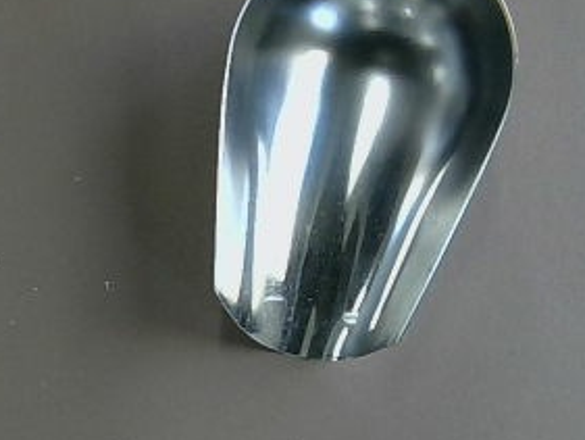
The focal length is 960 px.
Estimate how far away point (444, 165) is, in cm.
33.3
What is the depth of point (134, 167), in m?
0.36
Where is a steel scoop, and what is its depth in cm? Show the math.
Pixel: (373, 38)
Opposite edges: (225, 81), (505, 109)
Size in the image = √((505 - 225)² + (109 - 81)²) = 281 px
True size ≈ 9.4 cm
Distance from the camera = focal length × true size / size in the image = 960 × 9.4 / 281 = 32.1 cm
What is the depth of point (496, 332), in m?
0.35
